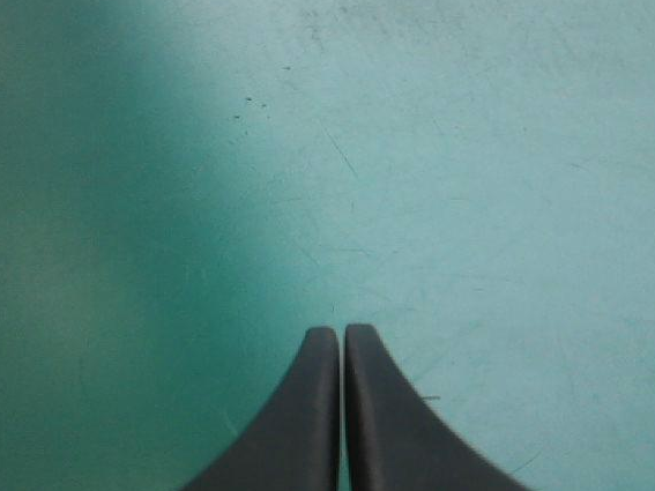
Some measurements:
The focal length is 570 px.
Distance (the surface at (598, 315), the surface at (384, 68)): 17.2 cm
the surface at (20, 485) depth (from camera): 26.0 cm
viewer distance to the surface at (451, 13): 33.1 cm
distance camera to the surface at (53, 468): 26.1 cm
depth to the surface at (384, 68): 32.2 cm
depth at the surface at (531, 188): 28.1 cm
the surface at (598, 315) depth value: 25.4 cm
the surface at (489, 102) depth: 30.4 cm
